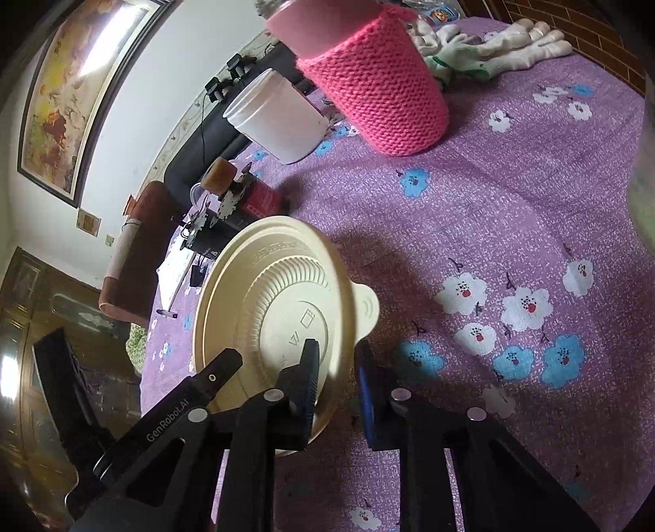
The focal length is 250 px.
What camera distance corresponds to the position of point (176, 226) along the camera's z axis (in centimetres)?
142.9

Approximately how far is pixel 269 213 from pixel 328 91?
130 millimetres

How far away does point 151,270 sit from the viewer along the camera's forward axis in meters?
1.205

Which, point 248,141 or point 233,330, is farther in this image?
point 248,141

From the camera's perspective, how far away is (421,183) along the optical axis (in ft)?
0.503

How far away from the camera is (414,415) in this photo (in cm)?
6.6

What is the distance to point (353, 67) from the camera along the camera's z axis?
0.106 m

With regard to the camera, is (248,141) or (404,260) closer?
(404,260)

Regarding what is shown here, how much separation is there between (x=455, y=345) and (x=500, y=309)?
2.9cm

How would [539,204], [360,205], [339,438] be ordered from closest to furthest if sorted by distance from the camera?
1. [539,204]
2. [339,438]
3. [360,205]

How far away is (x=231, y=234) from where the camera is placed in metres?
0.290

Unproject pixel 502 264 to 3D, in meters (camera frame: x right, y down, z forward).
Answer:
(0.086, -0.008, 0.109)

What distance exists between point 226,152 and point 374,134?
1275 millimetres

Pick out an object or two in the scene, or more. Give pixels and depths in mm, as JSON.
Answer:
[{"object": "bowl", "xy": [283, 310], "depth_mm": 189}]

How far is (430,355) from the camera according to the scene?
4.35 inches

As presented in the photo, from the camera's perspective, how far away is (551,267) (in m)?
0.090

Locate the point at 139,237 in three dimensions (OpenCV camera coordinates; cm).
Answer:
(-117.5, -26.3, 118.1)

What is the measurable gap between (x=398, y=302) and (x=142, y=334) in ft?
7.714
